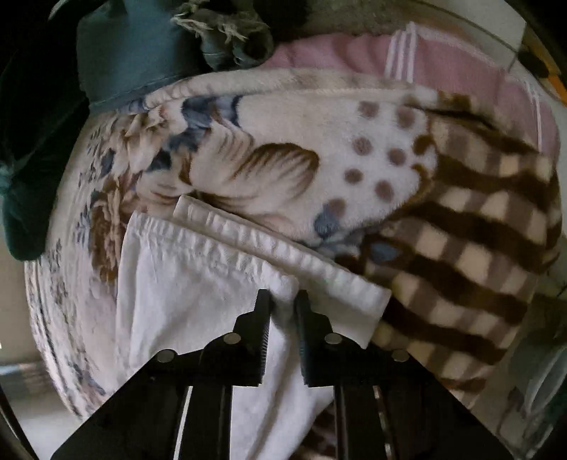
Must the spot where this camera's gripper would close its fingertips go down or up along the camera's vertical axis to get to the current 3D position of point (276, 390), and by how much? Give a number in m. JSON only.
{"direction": "down", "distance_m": 0.057}

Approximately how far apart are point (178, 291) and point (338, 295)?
101 millimetres

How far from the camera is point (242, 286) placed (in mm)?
122

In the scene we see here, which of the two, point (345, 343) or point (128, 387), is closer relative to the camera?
point (128, 387)

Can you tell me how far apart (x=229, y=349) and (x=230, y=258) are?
0.195 ft

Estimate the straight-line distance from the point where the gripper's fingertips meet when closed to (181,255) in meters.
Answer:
0.072

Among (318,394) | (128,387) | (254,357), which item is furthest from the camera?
(318,394)

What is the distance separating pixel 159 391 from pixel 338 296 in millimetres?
94

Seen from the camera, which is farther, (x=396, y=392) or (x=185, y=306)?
(x=185, y=306)

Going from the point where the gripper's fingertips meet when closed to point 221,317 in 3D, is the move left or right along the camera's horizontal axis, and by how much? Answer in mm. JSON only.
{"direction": "left", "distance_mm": 39}

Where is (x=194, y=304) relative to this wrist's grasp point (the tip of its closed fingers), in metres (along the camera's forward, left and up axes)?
(0.000, 0.059, -0.005)

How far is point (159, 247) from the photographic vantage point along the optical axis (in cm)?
13.5

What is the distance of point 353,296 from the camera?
10.8cm

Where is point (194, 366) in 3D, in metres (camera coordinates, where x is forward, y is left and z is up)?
(0.064, 0.032, -0.045)

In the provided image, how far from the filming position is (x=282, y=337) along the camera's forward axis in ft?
0.369

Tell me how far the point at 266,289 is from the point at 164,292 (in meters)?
0.076

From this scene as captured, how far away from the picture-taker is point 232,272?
0.124 meters

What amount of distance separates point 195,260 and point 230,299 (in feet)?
0.108

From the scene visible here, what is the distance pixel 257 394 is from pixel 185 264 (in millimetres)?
97

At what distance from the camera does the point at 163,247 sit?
0.135 m

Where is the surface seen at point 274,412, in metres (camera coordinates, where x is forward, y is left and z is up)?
(0.113, 0.006, -0.116)

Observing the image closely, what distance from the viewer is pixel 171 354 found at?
0.225 feet

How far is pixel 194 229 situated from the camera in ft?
0.435

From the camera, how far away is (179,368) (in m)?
0.061

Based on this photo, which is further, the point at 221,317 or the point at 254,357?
the point at 221,317

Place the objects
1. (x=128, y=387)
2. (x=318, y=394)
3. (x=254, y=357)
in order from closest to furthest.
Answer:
(x=128, y=387), (x=254, y=357), (x=318, y=394)

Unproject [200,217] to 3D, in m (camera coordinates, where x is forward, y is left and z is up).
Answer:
(0.132, 0.053, 0.015)
